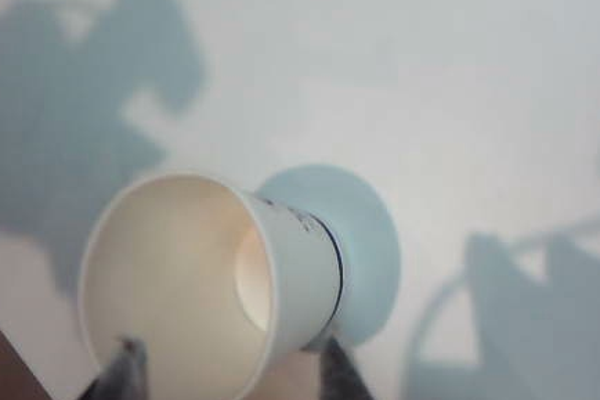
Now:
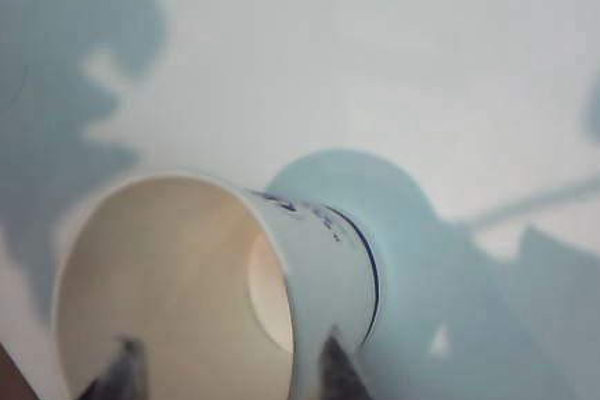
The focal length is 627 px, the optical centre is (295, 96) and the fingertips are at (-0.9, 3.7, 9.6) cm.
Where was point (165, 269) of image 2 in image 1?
[169, 259]
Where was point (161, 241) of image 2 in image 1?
[168, 234]
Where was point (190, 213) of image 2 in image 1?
[192, 210]
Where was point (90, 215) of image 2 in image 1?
[115, 206]
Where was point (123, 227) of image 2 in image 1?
[140, 219]
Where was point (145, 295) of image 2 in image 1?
[152, 281]
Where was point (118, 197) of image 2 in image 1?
[140, 191]
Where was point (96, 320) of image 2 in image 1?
[110, 303]
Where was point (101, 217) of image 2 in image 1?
[124, 210]
